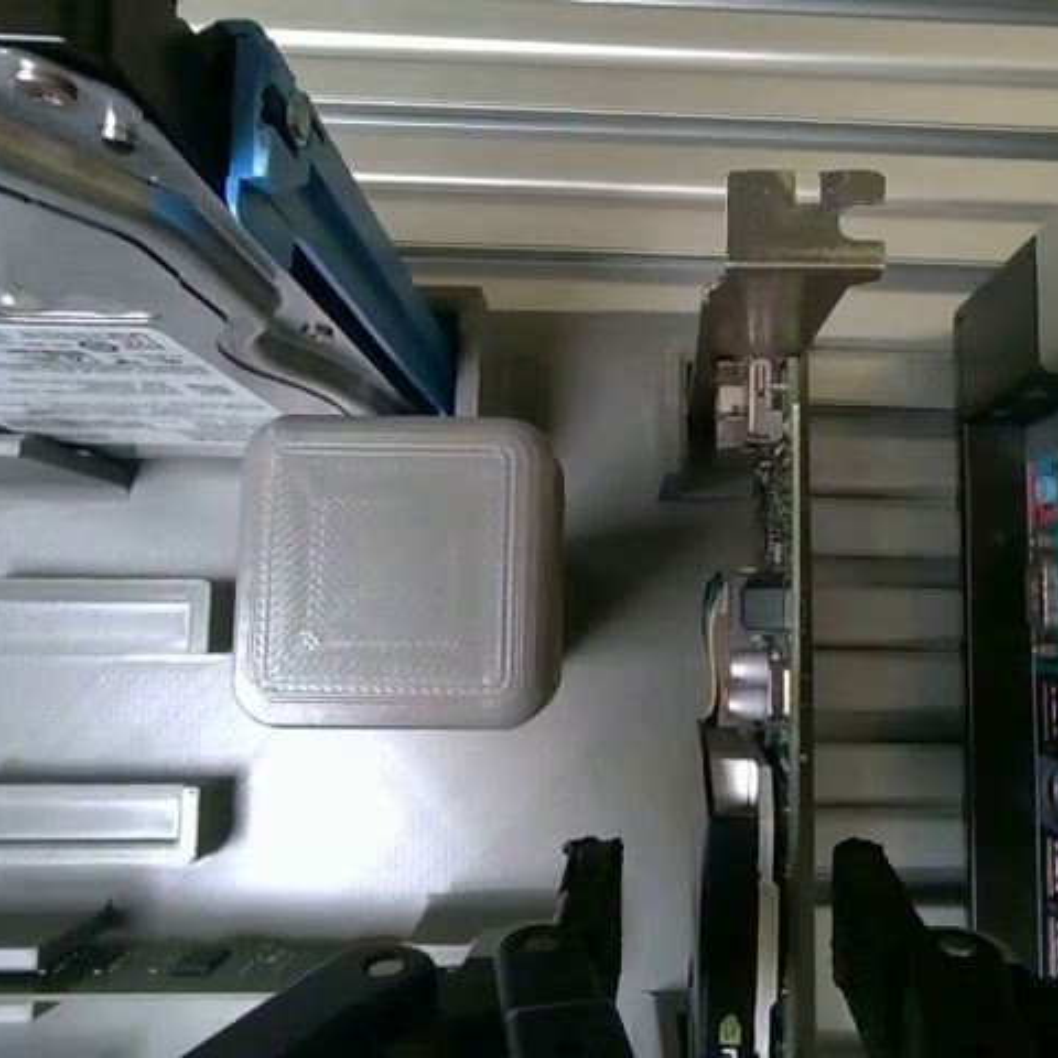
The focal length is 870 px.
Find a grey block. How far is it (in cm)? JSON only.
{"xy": [395, 576], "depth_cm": 7.6}
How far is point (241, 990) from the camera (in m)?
0.18
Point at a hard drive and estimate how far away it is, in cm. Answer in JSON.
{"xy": [89, 329], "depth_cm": 11.9}
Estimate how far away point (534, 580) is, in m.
0.08
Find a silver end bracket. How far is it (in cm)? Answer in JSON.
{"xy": [805, 230], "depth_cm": 10.3}
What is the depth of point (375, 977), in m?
0.09
